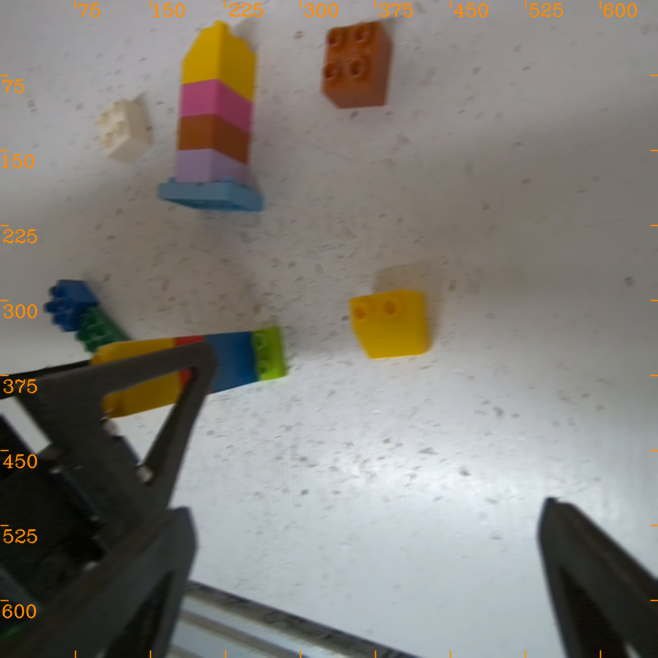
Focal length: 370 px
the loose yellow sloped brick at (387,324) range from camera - 7.2 inches
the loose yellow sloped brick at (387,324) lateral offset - 0.5 inches to the right
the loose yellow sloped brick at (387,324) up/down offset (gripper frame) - 0.2 inches up
